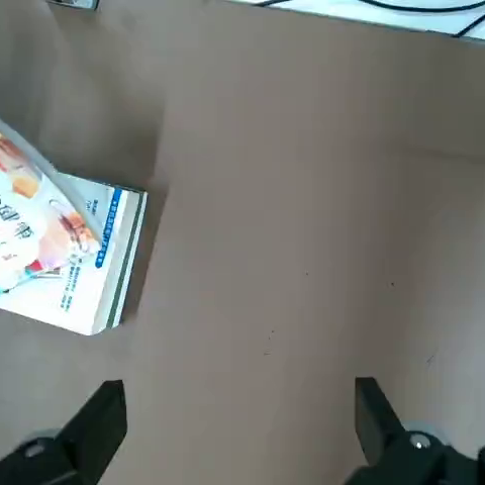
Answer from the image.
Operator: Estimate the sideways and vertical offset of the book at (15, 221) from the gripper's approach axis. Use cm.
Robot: It's 22.8 cm to the left and 5.1 cm up.
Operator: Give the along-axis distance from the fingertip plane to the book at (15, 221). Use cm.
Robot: About 21.8 cm, forward only.
